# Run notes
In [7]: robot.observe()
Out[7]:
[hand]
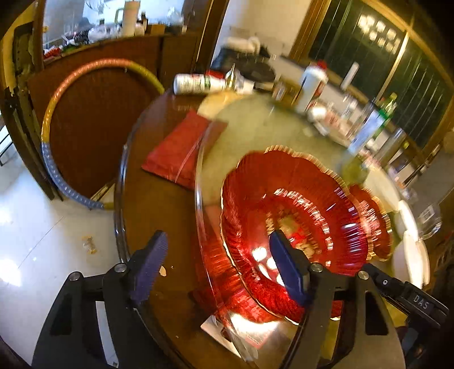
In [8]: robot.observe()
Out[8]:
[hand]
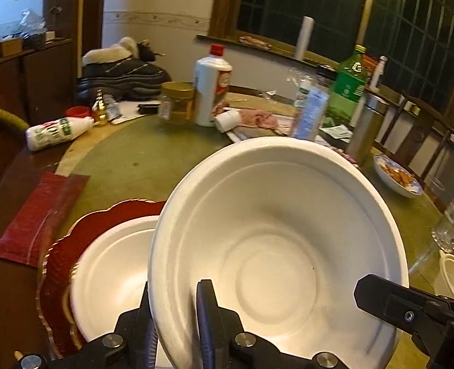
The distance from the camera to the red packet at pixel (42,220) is 28.6cm.
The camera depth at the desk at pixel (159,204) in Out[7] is 20.6cm.
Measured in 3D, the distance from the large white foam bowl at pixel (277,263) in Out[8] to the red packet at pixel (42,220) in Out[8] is 29.7cm.
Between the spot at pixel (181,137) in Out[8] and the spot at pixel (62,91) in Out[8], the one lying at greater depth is the spot at pixel (62,91) in Out[8].
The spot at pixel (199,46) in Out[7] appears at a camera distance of 107.2cm.
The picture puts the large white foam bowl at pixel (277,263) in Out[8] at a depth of 15.7cm.
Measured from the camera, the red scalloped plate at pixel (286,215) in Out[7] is 19.4cm away.
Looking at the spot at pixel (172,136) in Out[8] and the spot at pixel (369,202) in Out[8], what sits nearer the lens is the spot at pixel (369,202) in Out[8].
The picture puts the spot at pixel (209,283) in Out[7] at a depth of 14.0cm.
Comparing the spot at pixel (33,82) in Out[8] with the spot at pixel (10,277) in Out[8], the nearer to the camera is the spot at pixel (10,277) in Out[8].
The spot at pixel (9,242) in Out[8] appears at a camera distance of 24.7cm.
